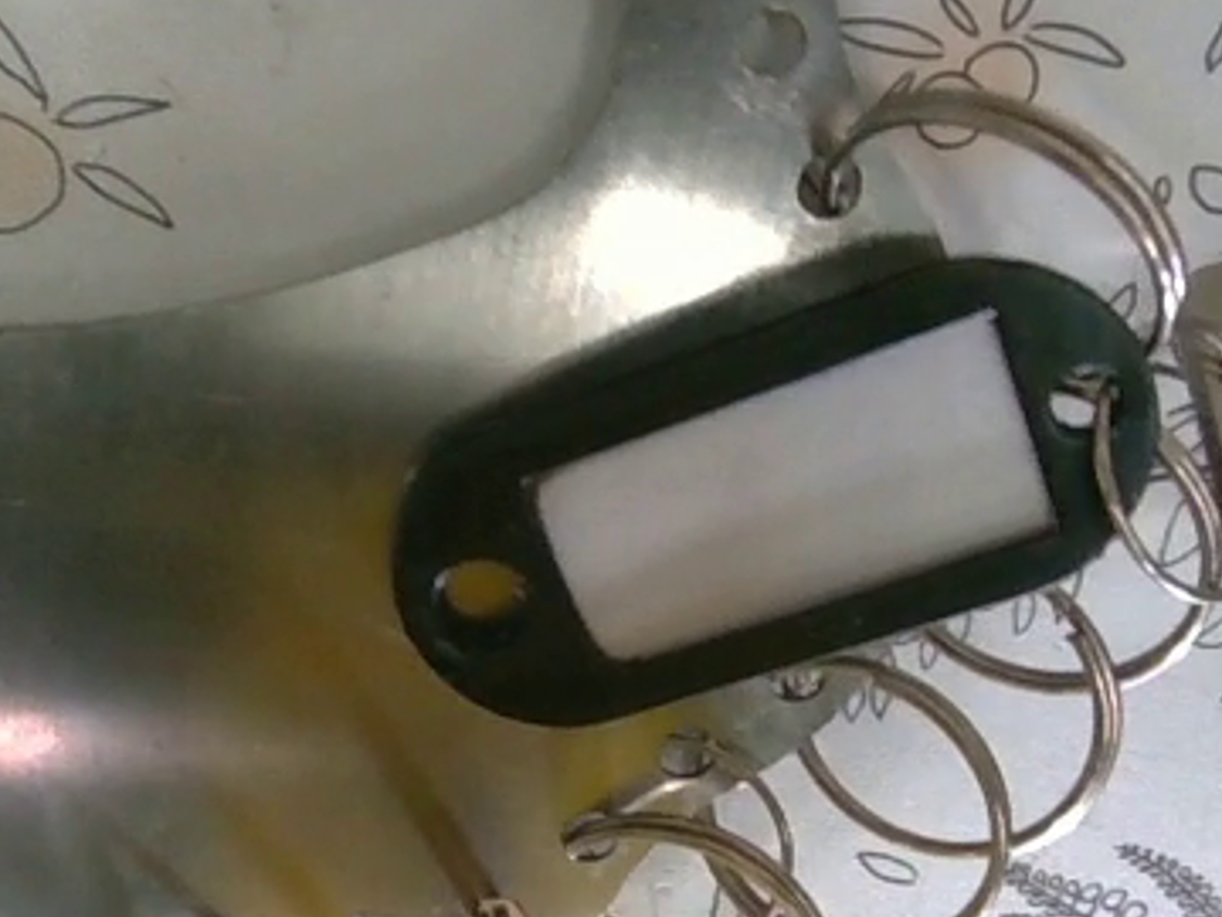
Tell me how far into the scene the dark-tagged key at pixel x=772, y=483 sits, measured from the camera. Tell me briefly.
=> The camera sees the dark-tagged key at pixel x=772, y=483 at a depth of 83 mm.
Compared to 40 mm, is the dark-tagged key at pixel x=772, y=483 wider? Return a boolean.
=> false
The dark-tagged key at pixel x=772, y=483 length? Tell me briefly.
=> Lengthwise, the dark-tagged key at pixel x=772, y=483 comes in at around 49 mm.
